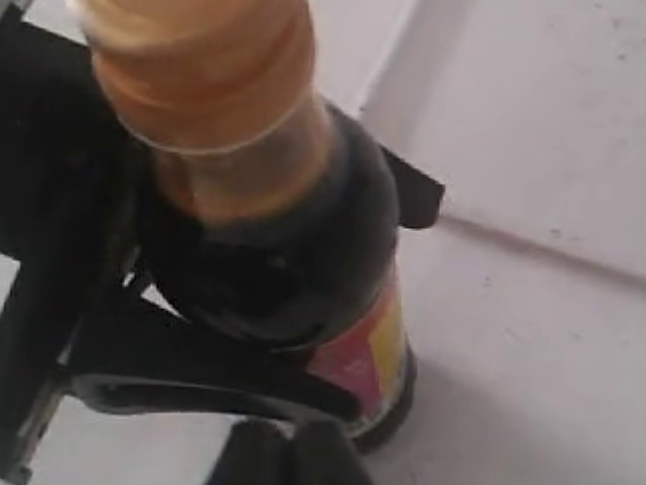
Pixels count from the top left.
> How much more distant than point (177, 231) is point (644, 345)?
By about 15.8 cm.
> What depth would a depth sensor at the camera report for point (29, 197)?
It's about 26.2 cm away.
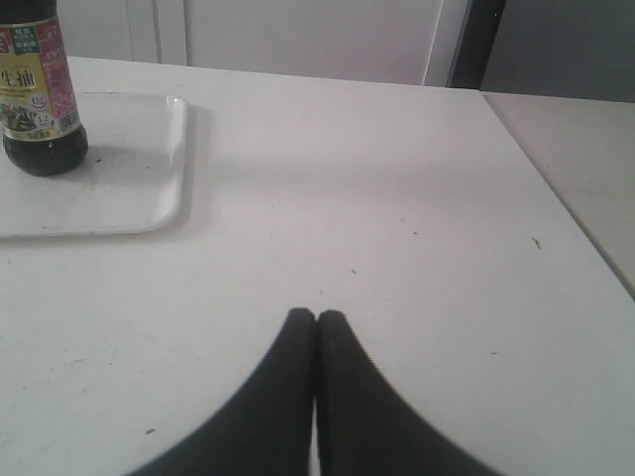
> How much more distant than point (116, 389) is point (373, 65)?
By about 86.1 cm.
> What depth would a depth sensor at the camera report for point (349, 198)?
It's about 46.6 cm away.
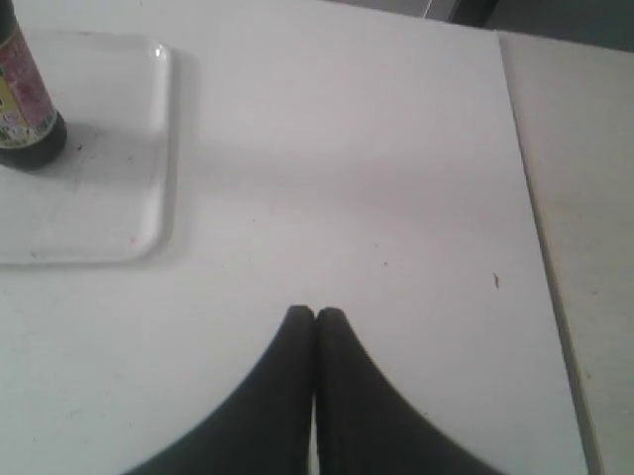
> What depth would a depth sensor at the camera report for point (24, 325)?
It's about 37.9 cm away.
